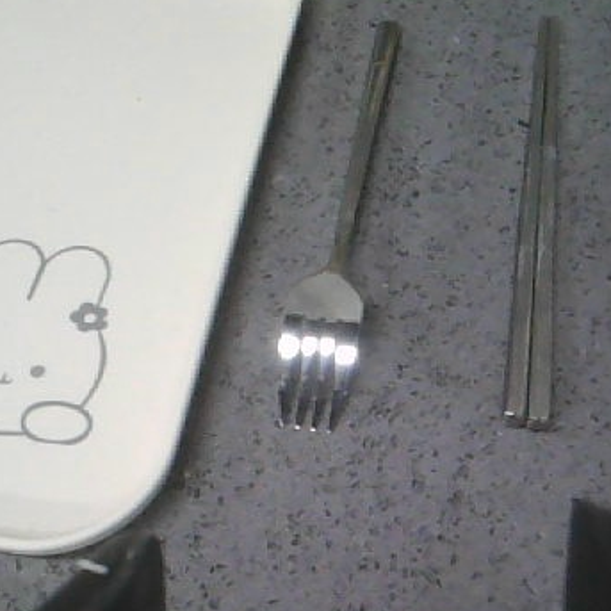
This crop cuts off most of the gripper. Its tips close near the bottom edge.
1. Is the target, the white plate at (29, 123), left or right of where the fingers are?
left
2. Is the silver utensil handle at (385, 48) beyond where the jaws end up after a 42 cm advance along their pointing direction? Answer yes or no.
No
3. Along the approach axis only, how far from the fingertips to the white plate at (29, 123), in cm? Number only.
24
